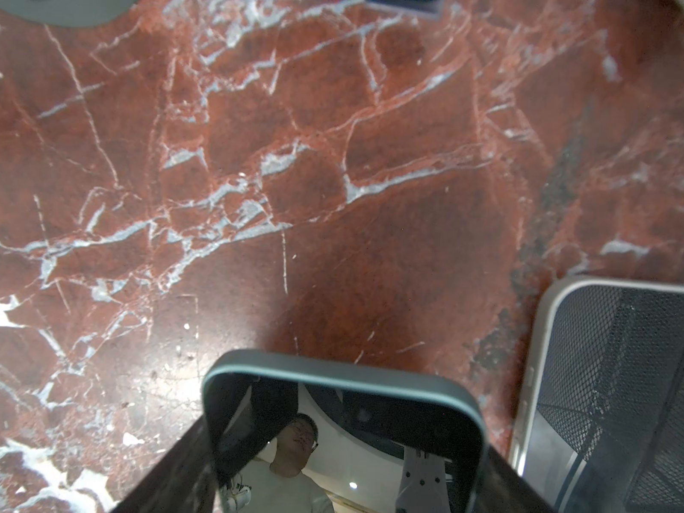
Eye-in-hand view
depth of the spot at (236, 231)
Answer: 104 millimeters
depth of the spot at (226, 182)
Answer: 102 millimeters
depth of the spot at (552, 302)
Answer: 97 millimeters
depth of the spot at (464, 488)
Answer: 80 millimeters
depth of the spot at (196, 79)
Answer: 98 millimeters
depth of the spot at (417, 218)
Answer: 102 millimeters
